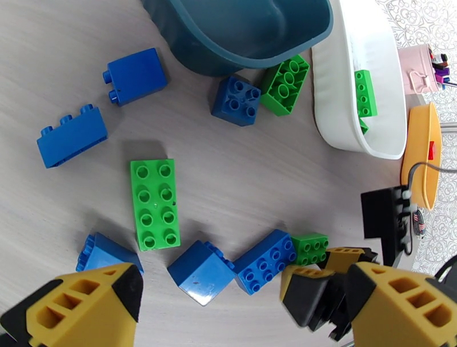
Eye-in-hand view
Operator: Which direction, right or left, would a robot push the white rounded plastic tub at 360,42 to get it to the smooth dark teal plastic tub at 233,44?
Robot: left
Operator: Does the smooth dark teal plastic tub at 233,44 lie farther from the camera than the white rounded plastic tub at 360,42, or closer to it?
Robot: closer
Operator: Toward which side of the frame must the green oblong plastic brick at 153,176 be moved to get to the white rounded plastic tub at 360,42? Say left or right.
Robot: right
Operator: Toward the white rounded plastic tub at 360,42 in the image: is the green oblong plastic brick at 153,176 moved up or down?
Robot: up
